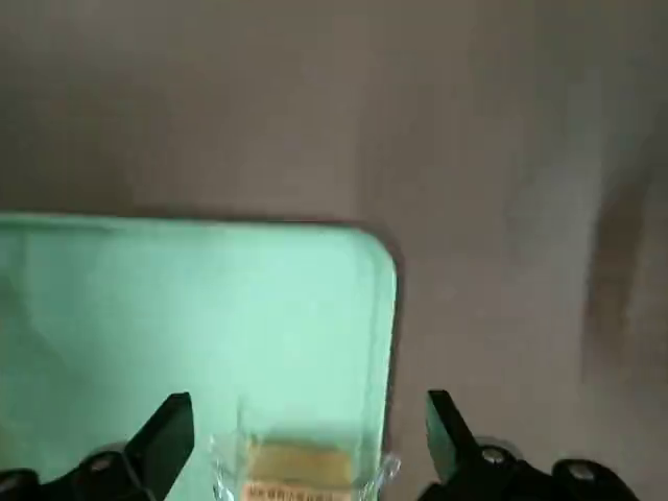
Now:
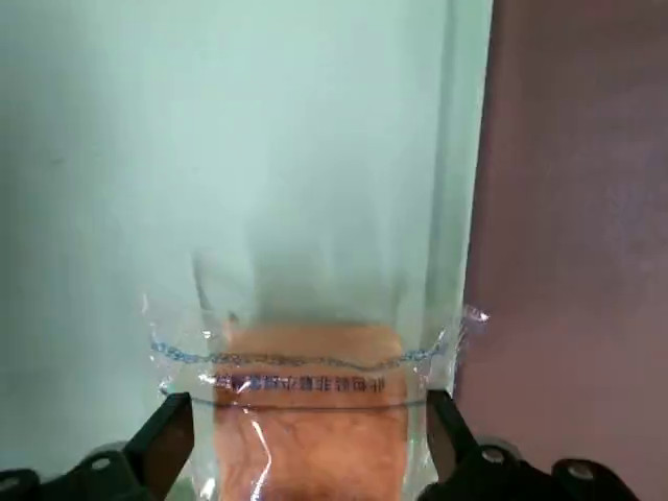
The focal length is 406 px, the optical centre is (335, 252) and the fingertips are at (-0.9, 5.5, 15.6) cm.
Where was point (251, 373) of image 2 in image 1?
[268, 488]
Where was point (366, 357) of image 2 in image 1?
[333, 480]
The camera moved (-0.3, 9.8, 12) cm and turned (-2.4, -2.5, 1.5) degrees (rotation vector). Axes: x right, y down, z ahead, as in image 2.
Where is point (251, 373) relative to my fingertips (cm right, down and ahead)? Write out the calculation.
Same point in image 1: (268, 488)
Lens distortion: small
Without the rotation = (268, 488) rotated by (2.4, 2.5, -1.5) degrees = (293, 466)
Shift in y = 466 − 373 = 93 px
Pixels from centre = 466 − 252 = 214 px
Depth = (focal length × move down − pixels from centre × move ahead) / shift = (406 × 9.8 − 214 × 12) / 93 = (3978.8 − 2568) / 93 = 1410.8 / 93 = 15.2 cm
Right of the camera = (x − centre x) × depth / focal length = (251 − 335) × 15.2 / 406 = -3.1 cm
Down from the camera = (y − centre y) × depth / focal length = (373 − 252) × 15.2 / 406 = 4.5 cm
From the fingertips = (right, down, depth) − fingertips = (-3.1, 4.5, 15.2) − (-0.9, 5.5, 15.6) = (-2.2, -1.0, -0.4) cm
Between the fingers? maybe
